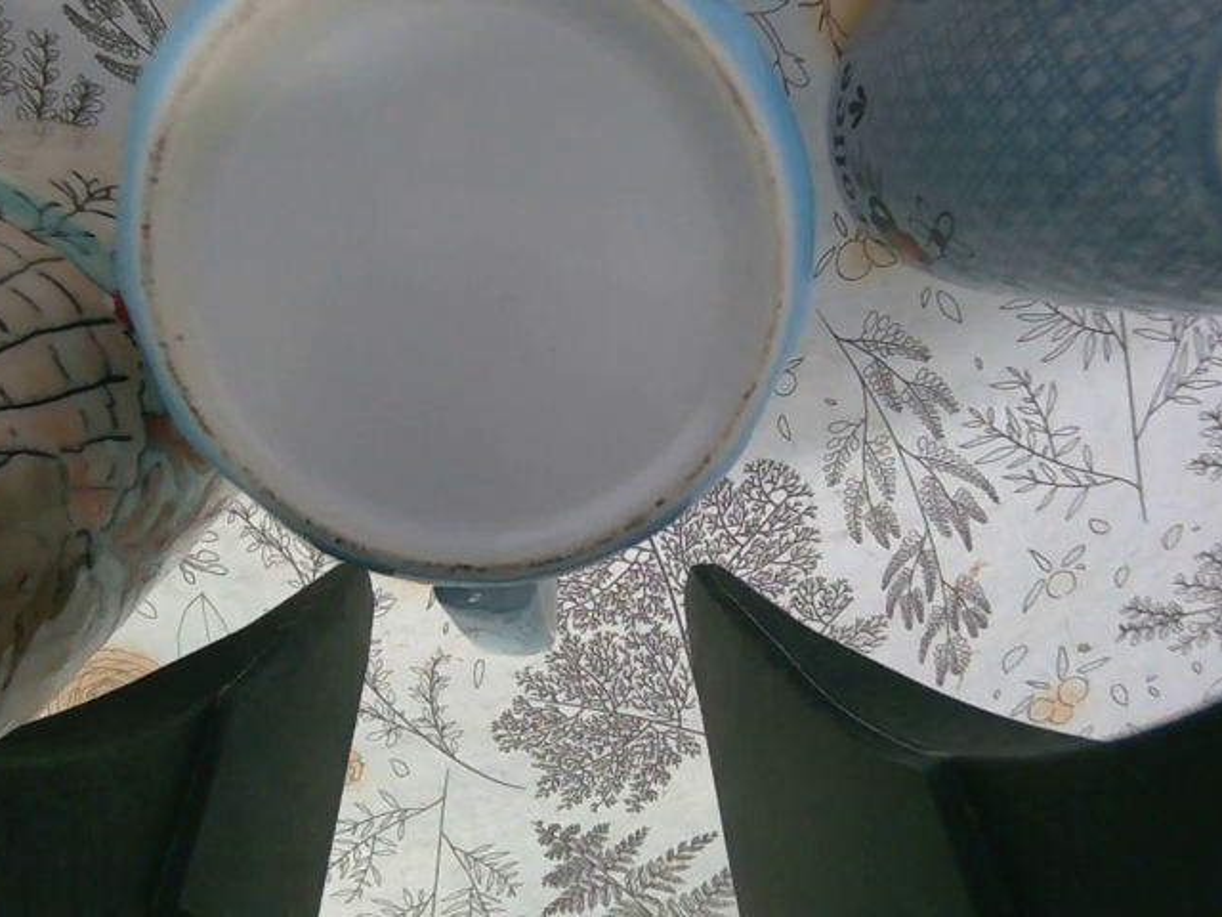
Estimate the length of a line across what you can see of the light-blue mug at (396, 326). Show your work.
Real size ≈ 7.4 cm
Edges: (136, 326), (800, 326)
Apparent size = 800 − 136 = 664 px
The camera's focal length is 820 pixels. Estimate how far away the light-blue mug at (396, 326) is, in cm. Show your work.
Distance from the camera = focal length × real size ÷ apparent size = 820 × 7.4 ÷ 664 = 9.1 cm
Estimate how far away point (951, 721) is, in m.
0.08
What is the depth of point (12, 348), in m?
0.10
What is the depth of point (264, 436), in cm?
9.4
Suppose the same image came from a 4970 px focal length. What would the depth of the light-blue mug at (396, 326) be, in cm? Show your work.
Distance from the camera = focal length × real size ÷ apparent size = 4970 × 7.4 ÷ 664 = 55.4 cm
